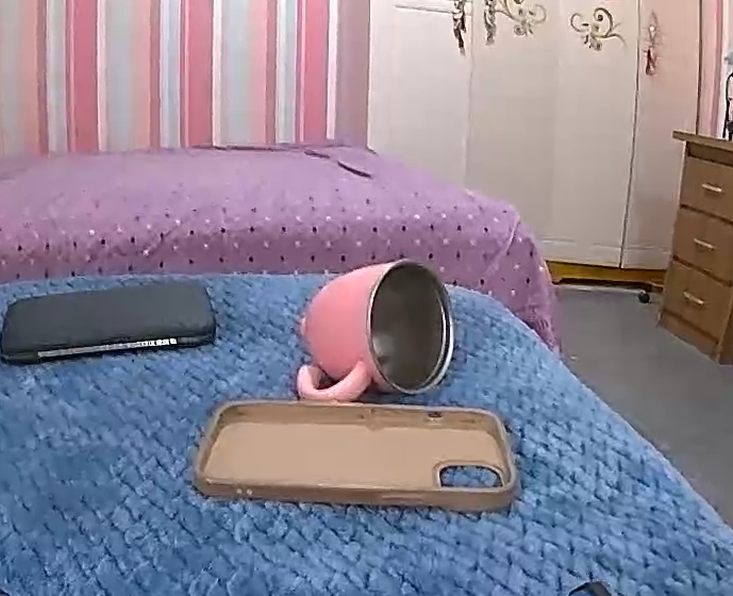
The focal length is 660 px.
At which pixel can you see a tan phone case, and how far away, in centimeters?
[353, 454], 31.2 centimeters

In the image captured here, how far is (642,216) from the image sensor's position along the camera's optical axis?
2805 millimetres

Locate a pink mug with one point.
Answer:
(375,330)

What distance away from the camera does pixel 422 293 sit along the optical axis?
407 millimetres

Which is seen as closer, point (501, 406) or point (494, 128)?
point (501, 406)

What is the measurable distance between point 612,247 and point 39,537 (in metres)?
2.886

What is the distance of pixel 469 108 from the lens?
2522mm

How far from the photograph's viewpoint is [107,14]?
8.669 feet

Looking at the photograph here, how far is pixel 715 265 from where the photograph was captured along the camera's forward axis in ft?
6.741

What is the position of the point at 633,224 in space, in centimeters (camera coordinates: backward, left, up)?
(-280.9, -120.8, 36.7)

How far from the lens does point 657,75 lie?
265.3 centimetres

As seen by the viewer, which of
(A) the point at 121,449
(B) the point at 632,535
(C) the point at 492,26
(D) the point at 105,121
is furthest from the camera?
(D) the point at 105,121

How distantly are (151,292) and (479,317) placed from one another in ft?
0.813

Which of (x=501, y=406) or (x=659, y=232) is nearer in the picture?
(x=501, y=406)

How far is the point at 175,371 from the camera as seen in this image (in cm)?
39.6

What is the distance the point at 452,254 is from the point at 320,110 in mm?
2047

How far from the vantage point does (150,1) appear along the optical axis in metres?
2.674

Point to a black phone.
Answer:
[109, 321]

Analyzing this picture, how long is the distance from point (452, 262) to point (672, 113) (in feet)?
7.090

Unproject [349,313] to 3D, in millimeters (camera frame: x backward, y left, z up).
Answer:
(-366, 9, -8)
